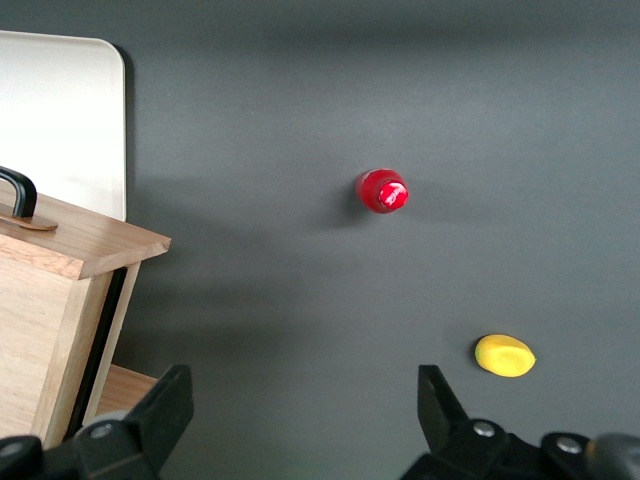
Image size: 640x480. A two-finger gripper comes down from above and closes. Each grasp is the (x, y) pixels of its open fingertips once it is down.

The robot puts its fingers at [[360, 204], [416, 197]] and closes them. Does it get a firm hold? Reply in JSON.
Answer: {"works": true}

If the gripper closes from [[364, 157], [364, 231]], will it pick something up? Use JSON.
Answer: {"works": false, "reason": "slips"}

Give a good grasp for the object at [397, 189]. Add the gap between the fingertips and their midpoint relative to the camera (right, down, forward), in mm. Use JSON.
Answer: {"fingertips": [[363, 193], [411, 193]], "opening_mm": 50, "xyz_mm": [65, -48, 398]}

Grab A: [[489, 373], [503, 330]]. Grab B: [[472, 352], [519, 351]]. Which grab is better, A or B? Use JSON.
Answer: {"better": "A", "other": "finger_hits_object"}

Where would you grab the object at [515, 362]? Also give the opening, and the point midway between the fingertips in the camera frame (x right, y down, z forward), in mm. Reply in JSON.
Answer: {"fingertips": [[493, 379], [498, 325]], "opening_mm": 87, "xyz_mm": [261, 172, 583]}

